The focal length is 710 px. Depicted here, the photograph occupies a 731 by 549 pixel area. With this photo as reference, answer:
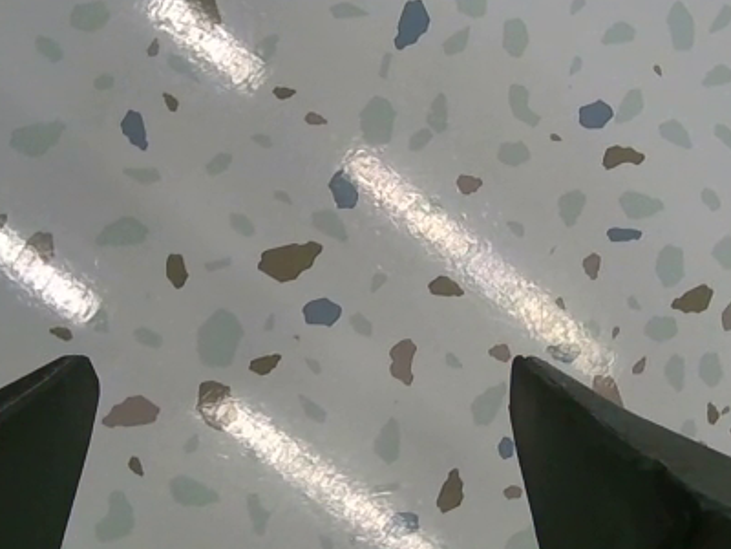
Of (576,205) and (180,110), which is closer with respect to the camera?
(180,110)

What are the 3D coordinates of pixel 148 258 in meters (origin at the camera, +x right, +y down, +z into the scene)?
(-0.087, -0.006, 0.282)

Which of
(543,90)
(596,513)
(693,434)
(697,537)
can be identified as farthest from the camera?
(693,434)

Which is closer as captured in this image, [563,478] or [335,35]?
[563,478]

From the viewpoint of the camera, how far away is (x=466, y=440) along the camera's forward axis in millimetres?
313

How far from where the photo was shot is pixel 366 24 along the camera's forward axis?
0.944 feet

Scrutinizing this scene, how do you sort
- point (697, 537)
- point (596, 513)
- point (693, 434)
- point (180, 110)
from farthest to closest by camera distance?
point (693, 434) > point (180, 110) > point (596, 513) > point (697, 537)

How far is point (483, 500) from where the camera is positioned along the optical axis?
1.041 ft

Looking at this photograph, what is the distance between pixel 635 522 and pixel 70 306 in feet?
0.791

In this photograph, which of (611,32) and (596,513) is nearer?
(596,513)

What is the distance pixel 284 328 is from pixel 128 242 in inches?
2.81

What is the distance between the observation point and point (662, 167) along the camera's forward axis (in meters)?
0.317

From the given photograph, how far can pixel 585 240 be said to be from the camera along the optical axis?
0.314 metres

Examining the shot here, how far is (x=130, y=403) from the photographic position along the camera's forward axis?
28.6cm

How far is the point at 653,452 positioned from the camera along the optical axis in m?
0.095

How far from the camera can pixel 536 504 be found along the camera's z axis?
13.2cm

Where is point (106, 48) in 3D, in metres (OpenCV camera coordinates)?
(-0.101, -0.088, 0.271)

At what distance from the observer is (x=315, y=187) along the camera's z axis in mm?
291

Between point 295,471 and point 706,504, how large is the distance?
240 millimetres

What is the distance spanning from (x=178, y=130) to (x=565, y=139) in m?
0.163

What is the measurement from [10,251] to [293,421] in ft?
0.433

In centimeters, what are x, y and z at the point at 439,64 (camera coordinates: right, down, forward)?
(3.1, -8.7, 29.5)

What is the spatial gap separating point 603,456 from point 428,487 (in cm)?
22.2
